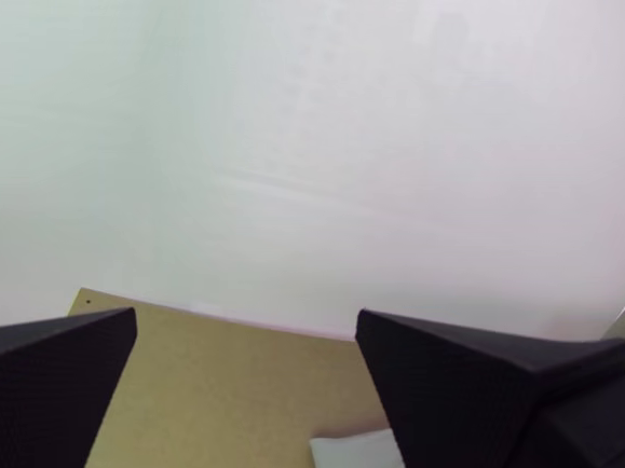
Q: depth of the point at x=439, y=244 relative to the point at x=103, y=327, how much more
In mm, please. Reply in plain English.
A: I'd say 498 mm.
